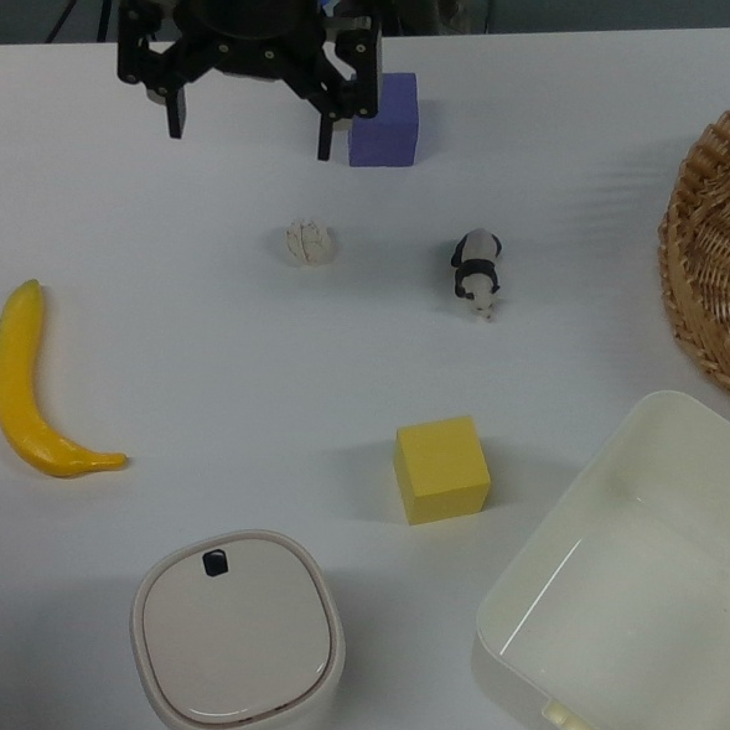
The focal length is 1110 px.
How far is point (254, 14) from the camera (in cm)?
55.6
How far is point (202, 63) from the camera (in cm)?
61.8
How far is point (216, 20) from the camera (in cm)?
56.4
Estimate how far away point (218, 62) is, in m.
0.611
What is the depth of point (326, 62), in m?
0.640
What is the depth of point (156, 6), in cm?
60.1
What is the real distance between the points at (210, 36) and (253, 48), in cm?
2.4
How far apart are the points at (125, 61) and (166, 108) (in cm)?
4.4
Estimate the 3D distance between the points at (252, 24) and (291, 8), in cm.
2.2
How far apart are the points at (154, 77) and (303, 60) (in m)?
0.093
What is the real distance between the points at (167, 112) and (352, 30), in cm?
13.1
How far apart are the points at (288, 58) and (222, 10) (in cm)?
6.1
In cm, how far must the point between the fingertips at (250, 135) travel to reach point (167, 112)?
5.5
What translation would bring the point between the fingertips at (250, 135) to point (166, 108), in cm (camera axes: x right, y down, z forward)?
-4.9, -1.0, -2.2
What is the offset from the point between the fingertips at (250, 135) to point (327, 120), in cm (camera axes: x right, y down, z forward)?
4.9, 0.1, -3.6
